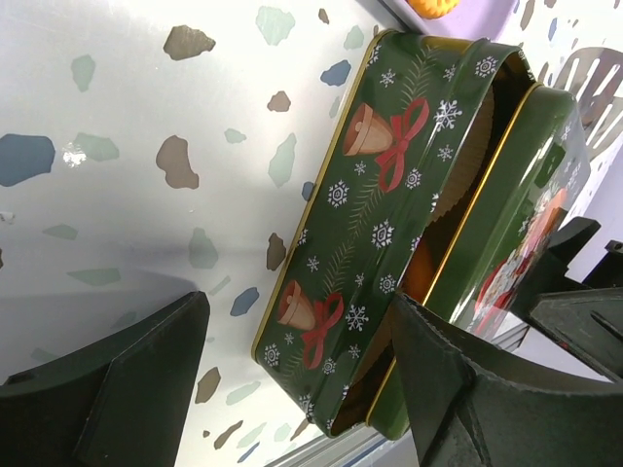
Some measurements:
Input: Align with the lilac tray at (474, 19): left or right? Use a full sentence.
Output: To grasp the lilac tray at (474, 19), the jaws have to slide right.
Input: How much more forward travel do the fingers need to be level with the lilac tray at (474, 19) in centimetres? Use a full sentence.
Output: The along-axis distance from the fingertips to the lilac tray at (474, 19) works out to 12.8 centimeters.
